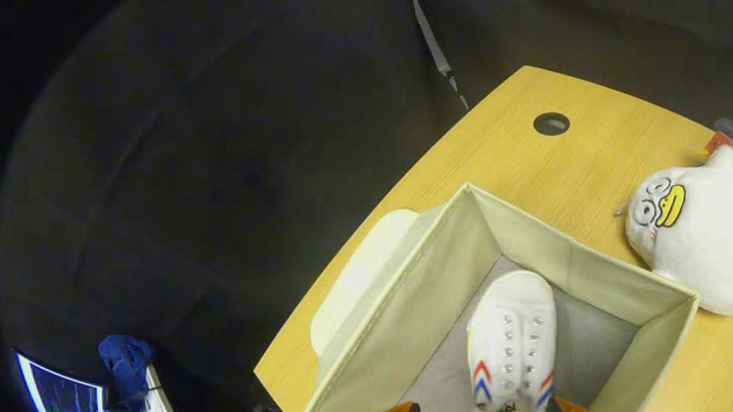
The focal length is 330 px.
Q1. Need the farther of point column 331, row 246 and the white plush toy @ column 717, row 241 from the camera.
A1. Point column 331, row 246

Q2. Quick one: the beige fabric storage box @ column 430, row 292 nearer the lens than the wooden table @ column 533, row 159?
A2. Yes

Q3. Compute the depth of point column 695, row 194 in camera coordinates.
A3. 19.1 centimetres

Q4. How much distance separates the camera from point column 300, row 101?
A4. 77.3 centimetres

